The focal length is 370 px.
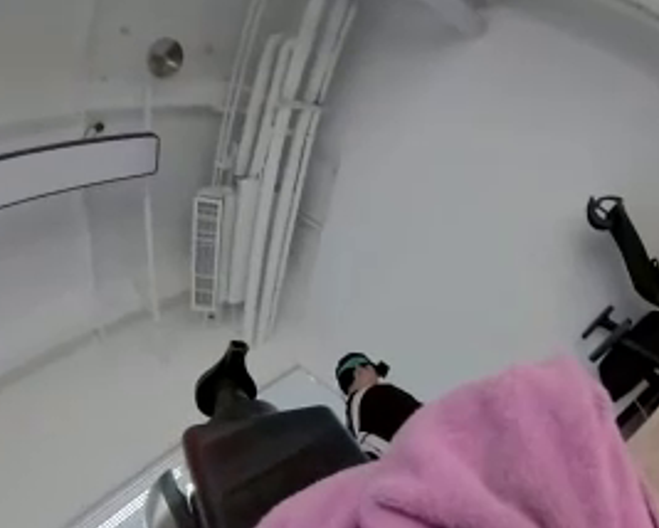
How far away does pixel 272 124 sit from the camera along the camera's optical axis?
2363 millimetres

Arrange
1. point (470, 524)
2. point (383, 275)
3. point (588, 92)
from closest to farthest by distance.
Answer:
point (470, 524) → point (588, 92) → point (383, 275)

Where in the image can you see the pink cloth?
(482,474)

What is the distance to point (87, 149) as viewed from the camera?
1621 millimetres

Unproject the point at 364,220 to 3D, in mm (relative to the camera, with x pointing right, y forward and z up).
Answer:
(239, 2703, 310)

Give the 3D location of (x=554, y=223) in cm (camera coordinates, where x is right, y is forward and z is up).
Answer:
(120.6, 184.9, 27.1)

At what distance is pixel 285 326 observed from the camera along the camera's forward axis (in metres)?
3.457

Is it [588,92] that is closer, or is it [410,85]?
[588,92]

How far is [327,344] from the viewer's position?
3.240 m

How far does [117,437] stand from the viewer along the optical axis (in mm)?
2273

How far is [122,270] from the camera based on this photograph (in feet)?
9.033

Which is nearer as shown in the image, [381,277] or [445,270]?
[445,270]

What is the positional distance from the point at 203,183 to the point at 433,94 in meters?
1.744

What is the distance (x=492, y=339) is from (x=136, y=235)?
8.460 feet

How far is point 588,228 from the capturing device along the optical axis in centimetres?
172.8

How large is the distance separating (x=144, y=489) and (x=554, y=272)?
2.821 meters

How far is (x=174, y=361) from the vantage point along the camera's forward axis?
2.917 metres

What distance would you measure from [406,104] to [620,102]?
123.1cm
